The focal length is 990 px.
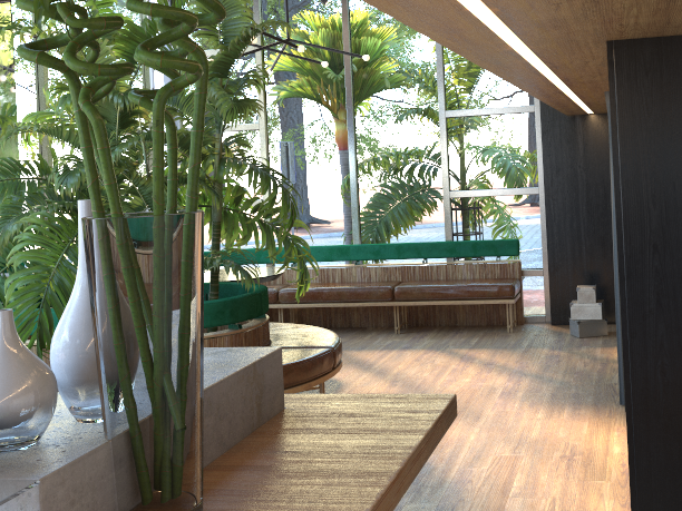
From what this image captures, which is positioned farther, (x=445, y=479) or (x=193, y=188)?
(x=445, y=479)

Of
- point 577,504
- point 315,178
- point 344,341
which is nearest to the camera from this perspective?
point 577,504

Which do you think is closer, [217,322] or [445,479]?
[445,479]

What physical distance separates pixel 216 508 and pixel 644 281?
2.08 m

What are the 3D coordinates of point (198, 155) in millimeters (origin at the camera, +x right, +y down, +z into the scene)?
(-243, -172, 1703)

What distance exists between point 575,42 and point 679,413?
1.33 metres

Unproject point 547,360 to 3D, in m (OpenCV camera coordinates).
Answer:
(1.67, 0.84, 7.98)

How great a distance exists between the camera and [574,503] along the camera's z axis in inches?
185

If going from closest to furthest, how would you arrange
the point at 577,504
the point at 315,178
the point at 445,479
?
the point at 577,504 → the point at 445,479 → the point at 315,178

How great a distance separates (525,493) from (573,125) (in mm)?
5222

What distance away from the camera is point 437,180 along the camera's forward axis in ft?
32.8

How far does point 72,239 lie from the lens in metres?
6.49

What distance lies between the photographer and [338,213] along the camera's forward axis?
33.9 feet

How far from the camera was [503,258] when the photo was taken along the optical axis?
389 inches

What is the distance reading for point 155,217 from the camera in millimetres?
1617

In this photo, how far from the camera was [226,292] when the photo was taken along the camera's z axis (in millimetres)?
7273

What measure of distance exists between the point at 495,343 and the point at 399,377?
1.49m

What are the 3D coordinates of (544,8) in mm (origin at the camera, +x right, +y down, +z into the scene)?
(538, -655, 2552)

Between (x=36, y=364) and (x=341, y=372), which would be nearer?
(x=36, y=364)

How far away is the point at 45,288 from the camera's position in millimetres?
6654

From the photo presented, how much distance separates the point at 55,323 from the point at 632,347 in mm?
4051

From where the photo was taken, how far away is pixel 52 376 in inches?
66.5

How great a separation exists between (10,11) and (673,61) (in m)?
5.72
